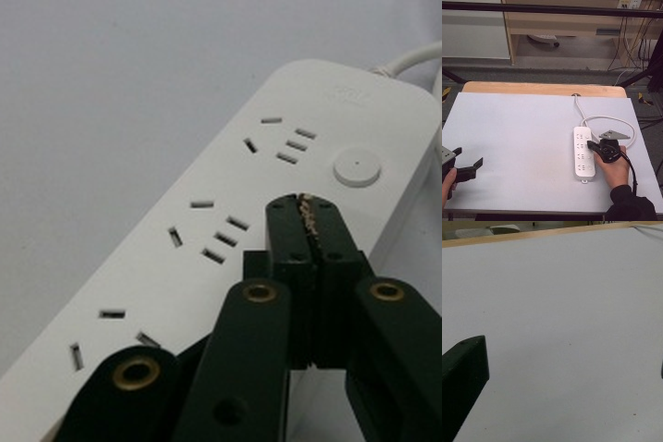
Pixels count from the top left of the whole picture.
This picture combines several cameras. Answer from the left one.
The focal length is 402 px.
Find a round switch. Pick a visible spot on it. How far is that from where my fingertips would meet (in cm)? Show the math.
Where the fingertips would meet: pixel (294, 243), depth ≈ 11.2 cm
Round switch: pixel (356, 168), depth ≈ 12.6 cm
Ahead = object depth - fingertip depth = 12.6 - 11.2 = 1.4 cm
Right of the fingertips ≈ 2.1 cm
Down from the fingertips ≈ -2.3 cm
Distance = √(ahead² + right² + down²) = √(1.4² + 2.1² + (-2.3)²) = 3.4 cm
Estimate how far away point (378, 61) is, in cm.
20.6
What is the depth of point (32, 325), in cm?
14.4
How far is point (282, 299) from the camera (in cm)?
7.1
